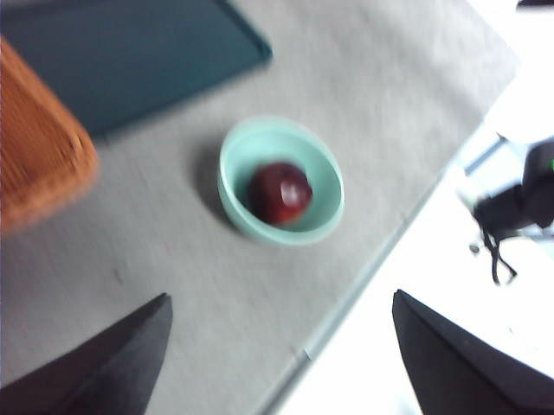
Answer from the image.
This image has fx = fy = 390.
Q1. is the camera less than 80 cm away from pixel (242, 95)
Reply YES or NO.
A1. YES.

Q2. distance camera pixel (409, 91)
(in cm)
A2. 59.1 cm.

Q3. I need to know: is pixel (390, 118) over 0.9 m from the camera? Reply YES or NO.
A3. NO.

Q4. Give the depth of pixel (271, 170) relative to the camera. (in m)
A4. 0.353 m.

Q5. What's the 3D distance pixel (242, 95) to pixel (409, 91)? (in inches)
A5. 11.1 in.

